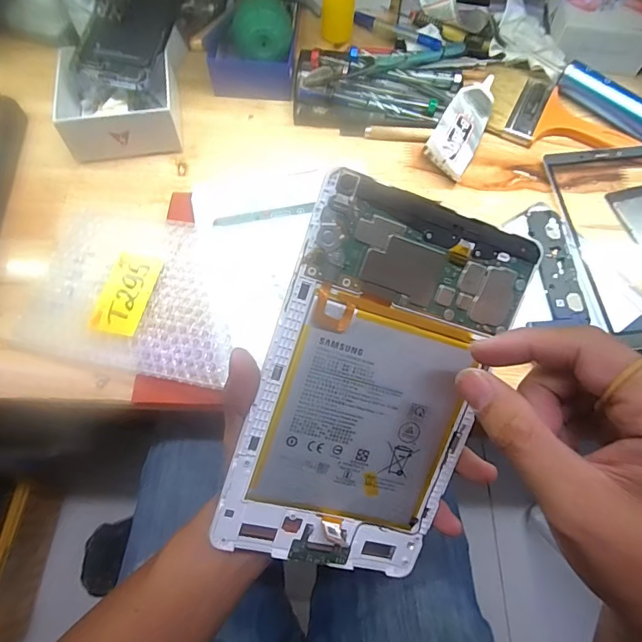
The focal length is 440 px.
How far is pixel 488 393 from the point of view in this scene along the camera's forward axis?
0.609ft

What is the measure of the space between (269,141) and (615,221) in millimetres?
340

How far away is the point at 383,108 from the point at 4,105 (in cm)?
36.4

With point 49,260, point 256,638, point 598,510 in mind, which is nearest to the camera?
point 598,510

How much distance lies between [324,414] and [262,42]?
1.211 feet

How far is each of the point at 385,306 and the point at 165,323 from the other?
193 mm

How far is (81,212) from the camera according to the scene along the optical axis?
393 mm

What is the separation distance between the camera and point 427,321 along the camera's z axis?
224 mm

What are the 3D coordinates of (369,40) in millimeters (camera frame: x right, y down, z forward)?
(57, -328, 509)

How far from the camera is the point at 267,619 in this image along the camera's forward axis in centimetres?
42.6

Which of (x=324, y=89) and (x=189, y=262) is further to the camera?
(x=324, y=89)

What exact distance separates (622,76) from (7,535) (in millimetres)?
1099

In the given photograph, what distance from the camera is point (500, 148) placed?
1.437 ft

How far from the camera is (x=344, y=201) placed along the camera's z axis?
205mm

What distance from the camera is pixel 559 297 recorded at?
37.3 cm

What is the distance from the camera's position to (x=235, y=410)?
221 mm

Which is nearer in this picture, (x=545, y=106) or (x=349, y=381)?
(x=349, y=381)

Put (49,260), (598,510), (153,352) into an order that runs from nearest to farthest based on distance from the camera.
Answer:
(598,510) < (153,352) < (49,260)

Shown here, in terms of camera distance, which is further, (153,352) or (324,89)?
(324,89)

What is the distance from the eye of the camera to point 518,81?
0.462 m

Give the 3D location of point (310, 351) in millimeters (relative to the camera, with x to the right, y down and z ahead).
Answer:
(-5, 15, 218)

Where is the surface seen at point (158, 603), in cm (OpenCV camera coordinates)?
(-9.6, 16.8, 25.8)

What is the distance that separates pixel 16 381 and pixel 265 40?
371 millimetres
